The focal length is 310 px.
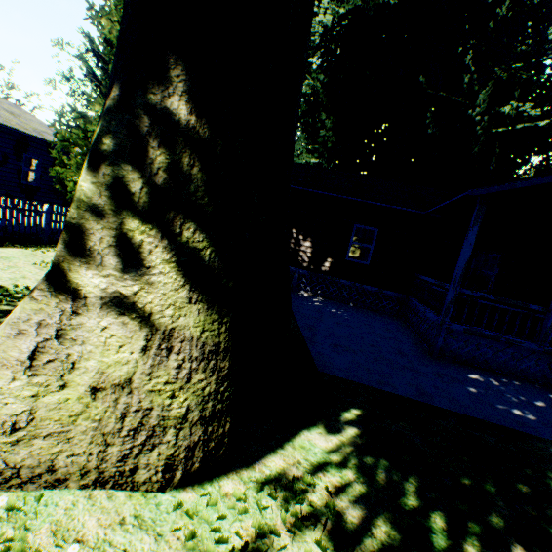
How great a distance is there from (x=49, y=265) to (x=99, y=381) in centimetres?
872

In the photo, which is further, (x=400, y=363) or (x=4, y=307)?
(x=400, y=363)

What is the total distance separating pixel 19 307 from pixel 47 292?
0.32m

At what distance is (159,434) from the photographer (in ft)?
8.49

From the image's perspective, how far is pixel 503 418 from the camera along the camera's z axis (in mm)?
5642

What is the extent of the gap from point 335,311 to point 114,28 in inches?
593

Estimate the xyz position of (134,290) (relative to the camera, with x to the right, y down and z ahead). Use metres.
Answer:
(-1.16, 0.12, 2.57)

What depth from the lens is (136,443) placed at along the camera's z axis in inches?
100

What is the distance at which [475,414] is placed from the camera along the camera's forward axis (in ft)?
18.3

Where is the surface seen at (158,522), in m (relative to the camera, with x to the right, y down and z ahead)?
(-0.92, 1.94, 2.38)

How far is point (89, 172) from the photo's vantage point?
106 inches

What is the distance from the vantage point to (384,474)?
3.47 metres

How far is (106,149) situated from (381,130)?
4849 centimetres

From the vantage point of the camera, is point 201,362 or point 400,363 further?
point 400,363

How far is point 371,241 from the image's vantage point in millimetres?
23129

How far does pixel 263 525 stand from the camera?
2488 mm

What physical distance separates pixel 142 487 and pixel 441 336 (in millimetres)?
8308

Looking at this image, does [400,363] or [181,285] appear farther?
[400,363]

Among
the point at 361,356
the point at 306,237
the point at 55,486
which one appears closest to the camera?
the point at 55,486

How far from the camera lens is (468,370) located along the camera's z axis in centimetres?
821

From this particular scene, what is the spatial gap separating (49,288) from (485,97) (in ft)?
108

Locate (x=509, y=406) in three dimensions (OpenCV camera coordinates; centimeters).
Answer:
(487, 273, 632)

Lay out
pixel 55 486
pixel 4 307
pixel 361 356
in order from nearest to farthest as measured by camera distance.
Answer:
pixel 55 486
pixel 4 307
pixel 361 356
